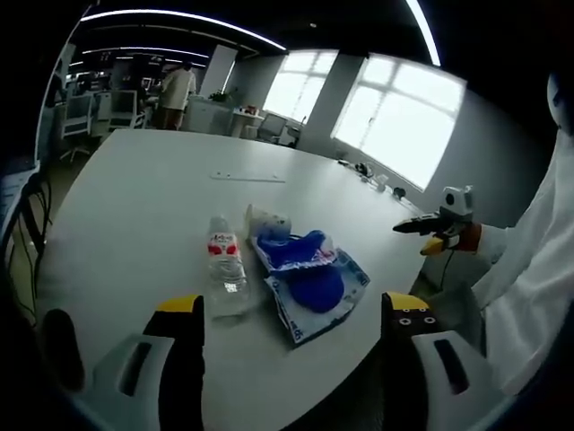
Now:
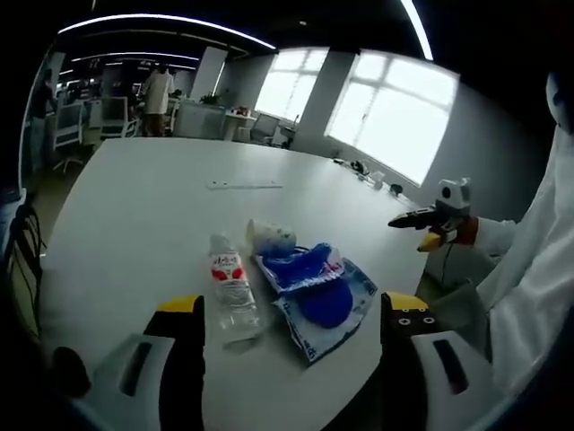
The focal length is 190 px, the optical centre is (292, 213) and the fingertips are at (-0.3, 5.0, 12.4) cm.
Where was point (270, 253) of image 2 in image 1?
[265, 236]
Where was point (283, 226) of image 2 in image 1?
[280, 213]
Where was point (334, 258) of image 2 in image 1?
[328, 246]
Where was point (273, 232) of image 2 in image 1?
[269, 217]
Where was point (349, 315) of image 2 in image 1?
[339, 302]
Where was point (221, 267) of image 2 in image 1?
[217, 243]
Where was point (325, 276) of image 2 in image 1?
[316, 261]
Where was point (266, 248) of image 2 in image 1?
[262, 231]
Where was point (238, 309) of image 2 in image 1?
[229, 282]
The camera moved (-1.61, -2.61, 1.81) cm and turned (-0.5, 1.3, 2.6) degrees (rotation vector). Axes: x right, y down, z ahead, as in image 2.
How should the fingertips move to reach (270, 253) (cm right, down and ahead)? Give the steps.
Match in image 1: (265, 236)
Lens distortion: small
With the camera's turn undone = (265, 236) rotated by (0.5, -1.3, -2.6) degrees = (262, 236)
Disparity in y = 236 - 253 = -17 px
Pixels from centre = 236 - 213 = 23 px
Depth = (focal length · move down - pixels from centre · move ahead) / disparity = (190 · (-2.61) - 23 · 1.81) / (-17) = (-495.9 - 41.63) / (-17) = -537.53 / (-17) = 31.6 cm
Right of the camera ≈ -3.8 cm
Down from the camera ≈ 6.8 cm
Offset = (right, down, depth) - fingertips = (-3.8, 6.8, 31.6) - (-0.3, 5.0, 12.4) = (-3.5, 1.8, 19.2) cm
Between the fingers? no
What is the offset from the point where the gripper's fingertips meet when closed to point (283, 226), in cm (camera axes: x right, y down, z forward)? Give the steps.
Match in image 1: (280, 213)
Lens distortion: small
With the camera's turn undone = (280, 213) rotated by (0.5, -1.3, -2.6) degrees = (276, 212)
Disparity in y = 212 - 226 = -14 px
Pixels from centre = 212 - 213 = -1 px
Depth = (focal length · move down - pixels from centre · move ahead) / disparity = (190 · (-2.61) - (-1) · 1.81) / (-14) = (-495.9 - (-1.81)) / (-14) = -494.09 / (-14) = 35.3 cm
Right of the camera = (x - centre x) · depth / focal length = (283 - 292) · 35.3 / 190 = -1.7 cm
Down from the camera = (y - centre y) · depth / focal length = (226 - 213) · 35.3 / 190 = 2.4 cm
Offset = (right, down, depth) - fingertips = (-1.7, 2.4, 35.3) - (-0.3, 5.0, 12.4) = (-1.4, -2.6, 22.9) cm
Between the fingers? no
